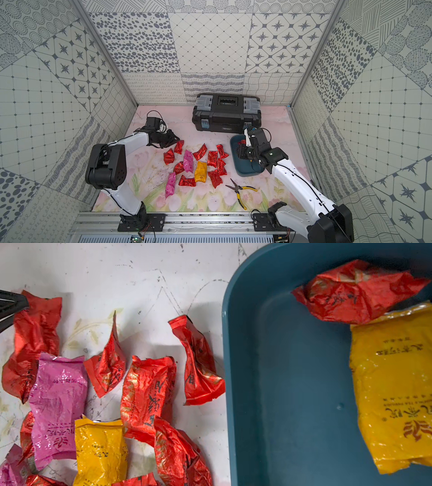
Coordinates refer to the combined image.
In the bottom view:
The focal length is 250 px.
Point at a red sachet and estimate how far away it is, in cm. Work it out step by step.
Position in the image: (355, 291)
Edges: (351, 261), (374, 319)
Span in pixels = √((374 − 351)² + (319 − 261)²) = 62 px
Actual span ≈ 4.4 cm
Depth = focal length × actual span / span in pixels = 250 × 4.4 / 62 = 17.7 cm
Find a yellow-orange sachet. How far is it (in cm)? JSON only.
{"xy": [406, 390], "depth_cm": 17.6}
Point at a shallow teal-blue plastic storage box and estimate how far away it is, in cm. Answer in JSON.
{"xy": [283, 382], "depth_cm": 24.2}
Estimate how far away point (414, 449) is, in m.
0.166
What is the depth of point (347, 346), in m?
0.223
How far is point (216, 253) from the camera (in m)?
0.296
